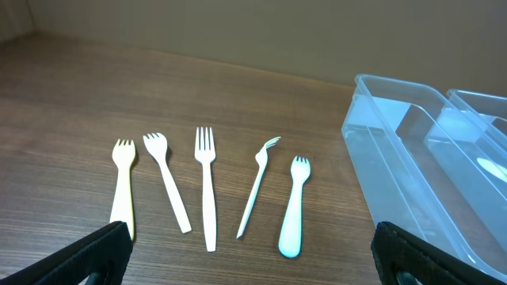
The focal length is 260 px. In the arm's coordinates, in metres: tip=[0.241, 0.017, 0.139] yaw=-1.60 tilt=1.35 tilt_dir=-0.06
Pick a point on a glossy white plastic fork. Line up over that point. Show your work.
Glossy white plastic fork: at (289, 242)
Where the gripper would land: below the picture
Error right in the picture: about 0.061 m
Error up in the picture: about 0.086 m
Picture right, in the arm's axes = (cos(yaw), sin(yaw)) = (cos(-1.60), sin(-1.60)) = (-0.029, -1.000)
Picture up, in the arm's axes = (-sin(yaw), cos(yaw)) = (1.000, -0.029)
Move = error right * picture right + error up * picture up = 0.061 * (-0.029, -1.000) + 0.086 * (1.000, -0.029) = (0.084, -0.063) m
Goal = tip + move = (0.241, 0.017) + (0.084, -0.063) = (0.325, -0.046) m
Length of the move = sqrt(0.084^2 + (-0.063)^2) = 0.105 m
Lined up before the move (within 0.02 m)? 0.105 >= 0.02, so no
